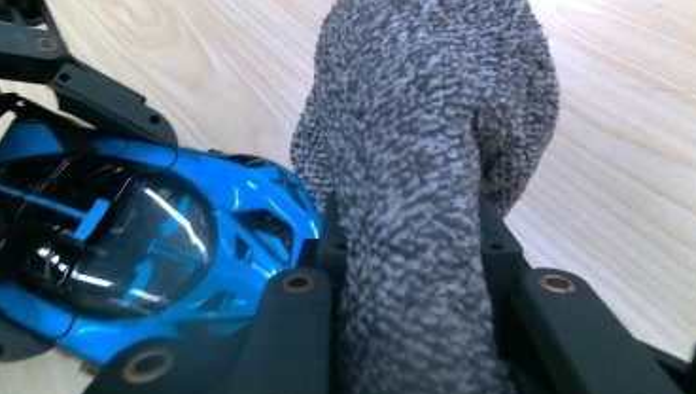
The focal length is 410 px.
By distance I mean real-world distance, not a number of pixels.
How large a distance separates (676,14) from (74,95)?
0.27m

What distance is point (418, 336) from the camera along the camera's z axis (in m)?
0.06

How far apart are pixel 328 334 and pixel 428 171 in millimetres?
32

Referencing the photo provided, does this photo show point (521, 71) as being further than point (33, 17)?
No

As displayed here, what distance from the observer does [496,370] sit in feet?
0.20

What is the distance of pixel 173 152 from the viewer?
131 mm

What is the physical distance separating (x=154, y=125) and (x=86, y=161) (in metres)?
0.02

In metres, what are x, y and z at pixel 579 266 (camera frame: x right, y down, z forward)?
(0.092, 0.028, 0.159)

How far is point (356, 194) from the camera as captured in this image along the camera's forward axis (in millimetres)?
78

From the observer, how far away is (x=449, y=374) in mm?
59

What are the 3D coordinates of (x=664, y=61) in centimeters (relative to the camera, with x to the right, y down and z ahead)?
(15.5, -6.6, 19.2)

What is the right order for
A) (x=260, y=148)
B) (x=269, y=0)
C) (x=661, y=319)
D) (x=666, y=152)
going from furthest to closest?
(x=269, y=0), (x=260, y=148), (x=666, y=152), (x=661, y=319)

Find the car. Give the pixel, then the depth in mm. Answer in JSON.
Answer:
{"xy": [127, 241], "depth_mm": 112}

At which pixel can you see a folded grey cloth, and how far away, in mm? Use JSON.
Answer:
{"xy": [430, 182], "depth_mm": 70}

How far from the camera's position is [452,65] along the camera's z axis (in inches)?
3.05

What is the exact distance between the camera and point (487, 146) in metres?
0.09

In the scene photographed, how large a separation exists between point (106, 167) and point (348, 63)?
8.5 centimetres

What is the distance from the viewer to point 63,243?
0.370 ft

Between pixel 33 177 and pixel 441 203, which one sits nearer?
pixel 441 203
